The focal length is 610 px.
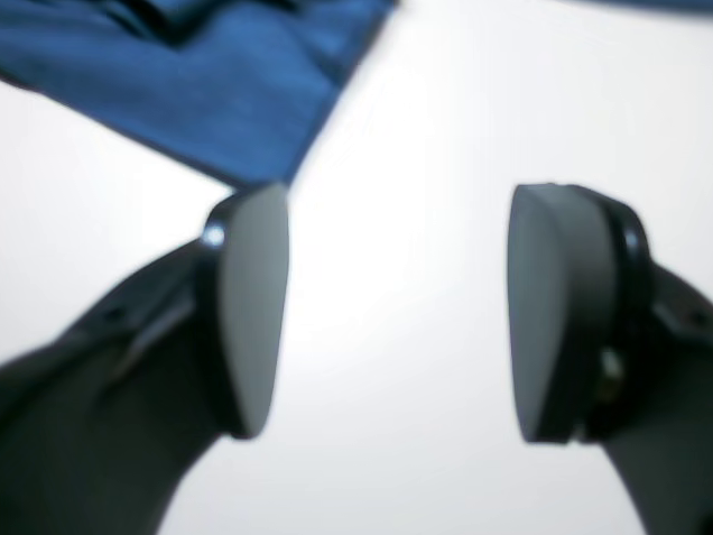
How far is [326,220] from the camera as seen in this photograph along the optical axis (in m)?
0.25

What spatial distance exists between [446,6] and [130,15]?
0.15 metres

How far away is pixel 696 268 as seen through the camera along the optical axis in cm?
24.7

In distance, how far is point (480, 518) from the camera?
0.20 metres

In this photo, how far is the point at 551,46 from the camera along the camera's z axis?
0.927ft

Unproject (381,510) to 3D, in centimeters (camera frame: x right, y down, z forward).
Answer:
(0.9, 8.3, 20.8)

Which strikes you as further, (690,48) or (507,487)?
(690,48)

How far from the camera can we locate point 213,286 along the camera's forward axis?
0.282 feet

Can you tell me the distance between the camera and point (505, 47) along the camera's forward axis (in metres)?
0.28

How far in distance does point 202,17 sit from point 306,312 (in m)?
0.15

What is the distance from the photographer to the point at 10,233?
0.24 m

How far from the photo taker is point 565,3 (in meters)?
0.29

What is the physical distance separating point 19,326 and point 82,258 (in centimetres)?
3.2

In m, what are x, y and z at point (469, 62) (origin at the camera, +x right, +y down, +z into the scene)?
(0.053, -0.095, 0.278)

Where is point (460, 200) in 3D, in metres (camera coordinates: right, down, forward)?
(0.044, -0.028, 0.250)

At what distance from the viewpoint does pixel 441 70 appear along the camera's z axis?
0.28 metres

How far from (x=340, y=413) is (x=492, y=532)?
0.07 meters

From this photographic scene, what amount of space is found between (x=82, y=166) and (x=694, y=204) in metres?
0.26
